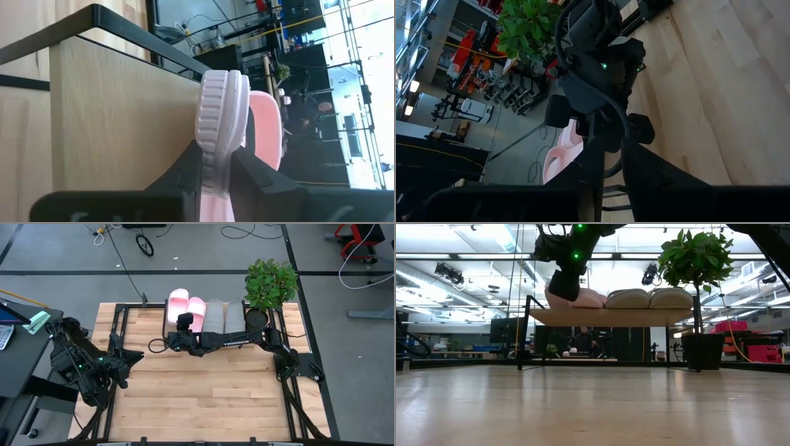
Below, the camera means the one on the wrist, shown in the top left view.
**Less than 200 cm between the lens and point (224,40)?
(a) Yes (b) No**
b

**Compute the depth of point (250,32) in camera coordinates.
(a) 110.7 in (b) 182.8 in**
a

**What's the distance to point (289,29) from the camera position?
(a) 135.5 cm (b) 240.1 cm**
b

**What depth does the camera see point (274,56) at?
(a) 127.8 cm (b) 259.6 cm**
b

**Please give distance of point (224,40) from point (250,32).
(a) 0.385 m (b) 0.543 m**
a

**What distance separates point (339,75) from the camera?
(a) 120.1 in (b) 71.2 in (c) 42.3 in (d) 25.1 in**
a

